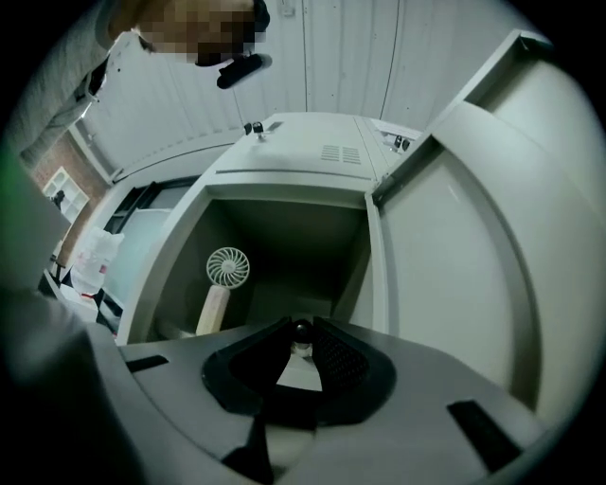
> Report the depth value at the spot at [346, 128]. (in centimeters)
30.2 centimeters.
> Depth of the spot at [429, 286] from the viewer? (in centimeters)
About 8.2 centimeters from the camera.
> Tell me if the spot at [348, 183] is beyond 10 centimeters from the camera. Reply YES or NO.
YES
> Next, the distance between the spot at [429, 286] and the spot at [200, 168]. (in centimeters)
Looks like 225.2 centimeters.
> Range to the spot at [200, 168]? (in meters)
Approximately 1.485 meters.
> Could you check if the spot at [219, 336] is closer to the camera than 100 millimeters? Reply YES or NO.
YES
